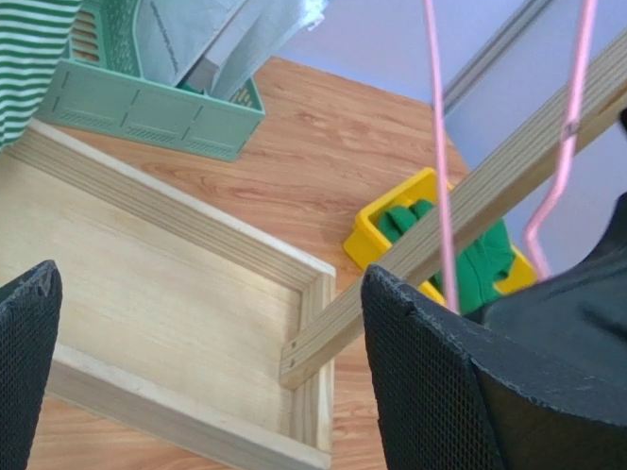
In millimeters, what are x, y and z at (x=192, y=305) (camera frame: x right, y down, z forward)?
(-123, 70, 610)

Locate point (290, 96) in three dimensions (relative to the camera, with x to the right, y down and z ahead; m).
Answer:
(-0.040, -0.224, 0.988)

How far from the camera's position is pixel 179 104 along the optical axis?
0.688 metres

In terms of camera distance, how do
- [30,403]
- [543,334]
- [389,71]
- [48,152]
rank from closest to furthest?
[30,403], [543,334], [48,152], [389,71]

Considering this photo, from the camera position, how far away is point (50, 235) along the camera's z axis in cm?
55.8

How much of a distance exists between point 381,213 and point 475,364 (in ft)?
2.476

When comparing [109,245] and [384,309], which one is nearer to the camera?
[384,309]

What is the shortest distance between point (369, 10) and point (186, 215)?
602mm

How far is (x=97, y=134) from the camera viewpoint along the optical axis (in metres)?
0.683

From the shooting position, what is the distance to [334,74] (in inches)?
44.57

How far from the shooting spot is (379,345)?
0.138 metres

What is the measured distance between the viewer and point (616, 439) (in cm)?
6.2

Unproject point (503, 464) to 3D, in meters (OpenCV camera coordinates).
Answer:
(0.023, 0.029, 0.083)

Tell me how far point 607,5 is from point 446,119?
34.3cm

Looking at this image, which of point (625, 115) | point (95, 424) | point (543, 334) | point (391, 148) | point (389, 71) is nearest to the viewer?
point (543, 334)

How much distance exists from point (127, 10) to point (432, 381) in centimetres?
74.7

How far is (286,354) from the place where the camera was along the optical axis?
2.047 ft

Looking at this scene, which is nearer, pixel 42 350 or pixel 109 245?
pixel 42 350

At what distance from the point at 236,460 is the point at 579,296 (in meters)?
0.392

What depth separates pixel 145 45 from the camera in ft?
2.377

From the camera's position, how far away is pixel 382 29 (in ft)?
3.598

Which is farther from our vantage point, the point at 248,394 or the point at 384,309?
the point at 248,394

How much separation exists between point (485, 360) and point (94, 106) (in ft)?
2.096
